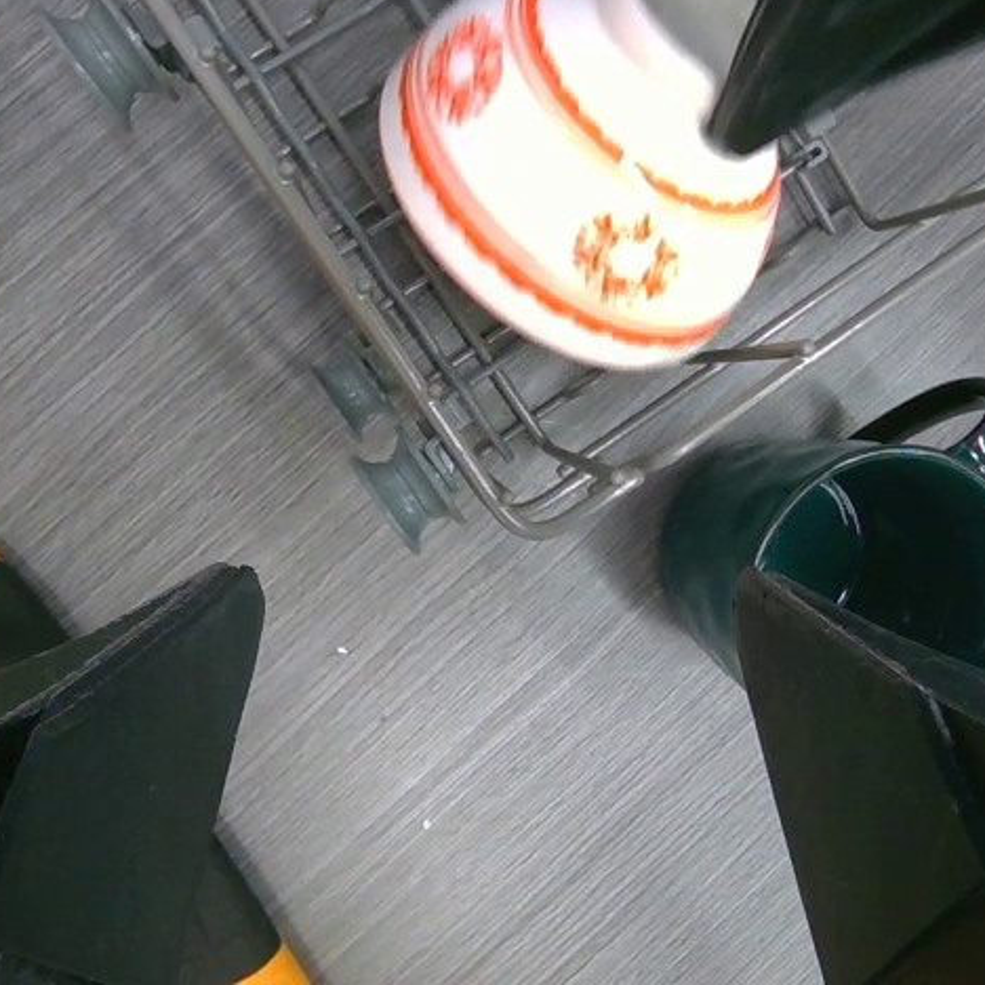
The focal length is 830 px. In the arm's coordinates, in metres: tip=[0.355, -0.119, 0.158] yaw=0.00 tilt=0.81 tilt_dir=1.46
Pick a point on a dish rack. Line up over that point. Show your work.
Dish rack: pixel (407, 365)
Going straight down, the gripper lands at: (451, 509)
Offset right in the picture ≈ -0.016 m
Offset up in the picture ≈ 0.043 m
Picture right, in the arm's axes = (cos(yaw), sin(yaw)) = (cos(0.00), sin(0.00)) = (1.000, 0.000)
Picture up, in the arm's axes = (-sin(yaw), cos(yaw)) = (0.000, 1.000)
Move = offset right × picture right + offset up × picture up = -0.016 × (1.000, 0.000) + 0.043 × (0.000, 1.000) = (-0.016, 0.043) m
New position = tip + move = (0.355, -0.119) + (-0.016, 0.043) = (0.339, -0.076) m
Distance to move = √((-0.016)² + 0.043²) = 0.046 m
Lined up to begin with (within 0.02 m)? 0.046 ≥ 0.02, so no
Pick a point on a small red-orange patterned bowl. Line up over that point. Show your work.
Small red-orange patterned bowl: pixel (550, 163)
Going straight down, the gripper lands at: (451, 509)
Offset right in the picture ≈ 0.015 m
Offset up in the picture ≈ 0.085 m
Picture right, in the arm's axes = (cos(yaw), sin(yaw)) = (cos(0.00), sin(0.00)) = (1.000, 0.000)
Picture up, in the arm's axes = (-sin(yaw), cos(yaw)) = (0.000, 1.000)
Move = offset right × picture right + offset up × picture up = 0.015 × (1.000, 0.000) + 0.085 × (0.000, 1.000) = (0.015, 0.085) m
New position = tip + move = (0.355, -0.119) + (0.015, 0.085) = (0.370, -0.034) m
Distance to move = √(0.015² + 0.085²) = 0.086 m
Lined up to begin with (within 0.02 m)? 0.086 ≥ 0.02, so no
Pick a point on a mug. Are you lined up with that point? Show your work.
Mug: pixel (906, 533)
Going straight down, the gripper lands at: (451, 509)
Offset right in the picture ≈ 0.149 m
Offset up in the picture ≈ -0.006 m
Picture right, in the arm's axes = (cos(yaw), sin(yaw)) = (cos(0.00), sin(0.00)) = (1.000, 0.000)
Picture up, in the arm's axes = (-sin(yaw), cos(yaw)) = (0.000, 1.000)
Move = offset right × picture right + offset up × picture up = 0.149 × (1.000, 0.000) + (-0.006) × (0.000, 1.000) = (0.149, -0.006) m
New position = tip + move = (0.355, -0.119) + (0.149, -0.006) = (0.504, -0.125) m
Distance to move = √(0.149² + (-0.006)²) = 0.149 m
Lined up (within 0.02 m)? 0.149 ≥ 0.02, so no
